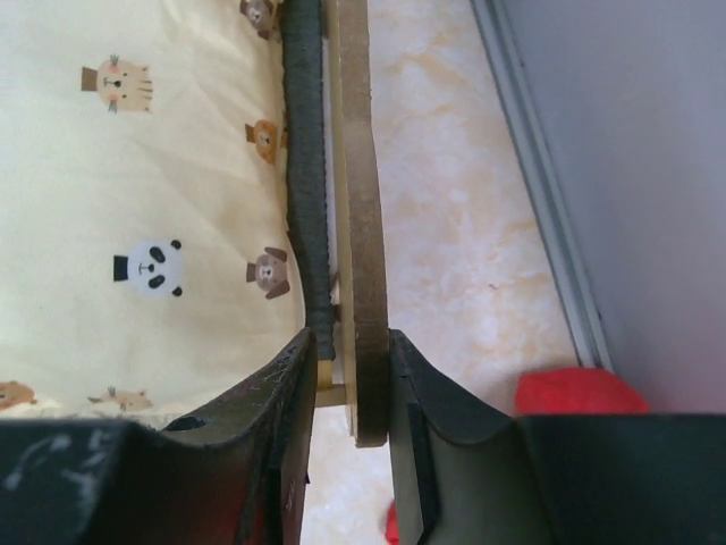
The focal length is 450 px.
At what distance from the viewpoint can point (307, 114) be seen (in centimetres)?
24.6

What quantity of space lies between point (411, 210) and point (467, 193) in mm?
57

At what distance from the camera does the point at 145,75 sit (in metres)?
0.215

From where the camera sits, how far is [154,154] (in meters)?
0.212

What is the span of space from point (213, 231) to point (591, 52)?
1.156 feet

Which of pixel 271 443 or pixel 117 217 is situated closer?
pixel 271 443

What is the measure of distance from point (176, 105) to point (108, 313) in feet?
0.347

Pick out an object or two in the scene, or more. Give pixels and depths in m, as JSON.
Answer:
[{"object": "light-yellow wooden headboard", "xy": [361, 227], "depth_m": 0.130}]

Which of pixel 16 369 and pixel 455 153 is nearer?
pixel 16 369

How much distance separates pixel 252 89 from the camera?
9.24 inches

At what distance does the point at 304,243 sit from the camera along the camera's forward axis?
0.787ft

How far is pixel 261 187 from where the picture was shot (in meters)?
0.230

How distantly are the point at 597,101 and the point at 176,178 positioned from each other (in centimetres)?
35.1

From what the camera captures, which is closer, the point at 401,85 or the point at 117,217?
the point at 117,217

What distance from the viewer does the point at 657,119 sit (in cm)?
32.6

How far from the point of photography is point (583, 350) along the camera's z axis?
40.2cm

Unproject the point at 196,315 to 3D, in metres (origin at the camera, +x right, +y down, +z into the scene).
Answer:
(-0.080, 0.019, 0.214)

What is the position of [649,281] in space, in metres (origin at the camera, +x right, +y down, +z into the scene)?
(0.237, 0.004, 0.365)
